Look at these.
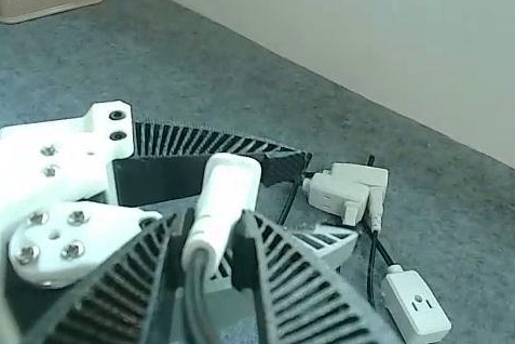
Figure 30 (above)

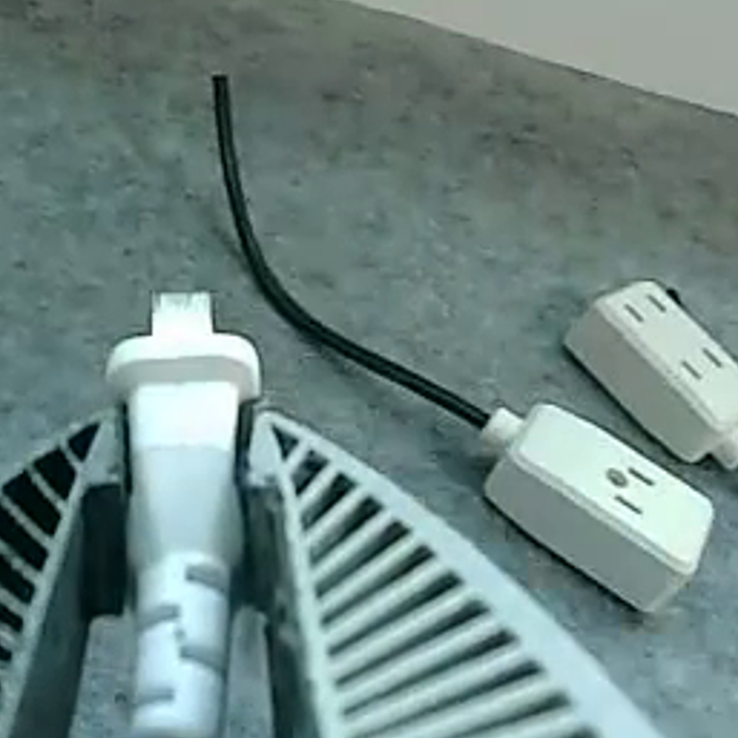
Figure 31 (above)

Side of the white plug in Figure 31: right.
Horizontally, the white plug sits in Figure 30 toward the right.
